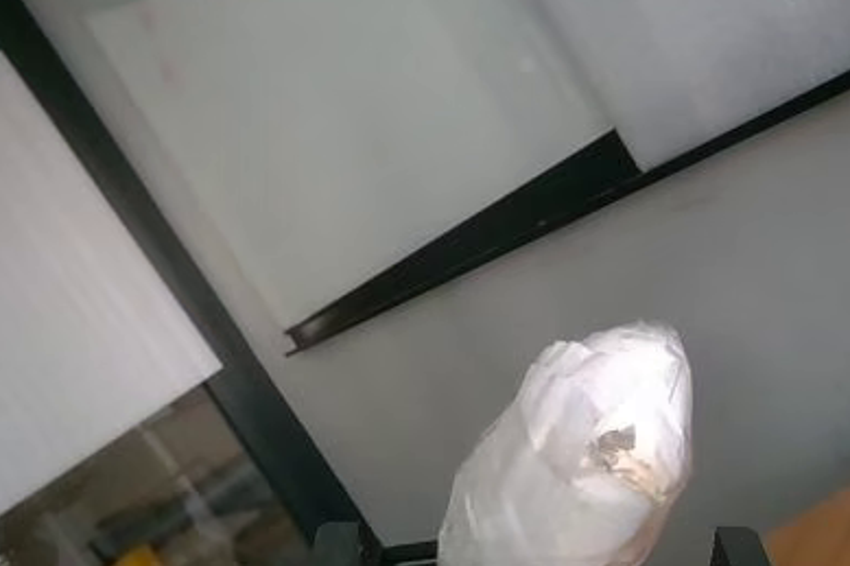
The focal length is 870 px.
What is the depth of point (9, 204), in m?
2.021
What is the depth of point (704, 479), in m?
0.967
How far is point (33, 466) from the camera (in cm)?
201.0
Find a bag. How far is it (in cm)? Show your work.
Location: (567, 516)
Edges: (467, 461), (650, 553)
Size in the image = sqrt((650 - 467)^2 + (553 - 461)^2) = 205 px
Physical size: about 4.4 cm
Distance = focal length * physical size / size in the image = 870 * 4.4 / 205 = 18.7 cm
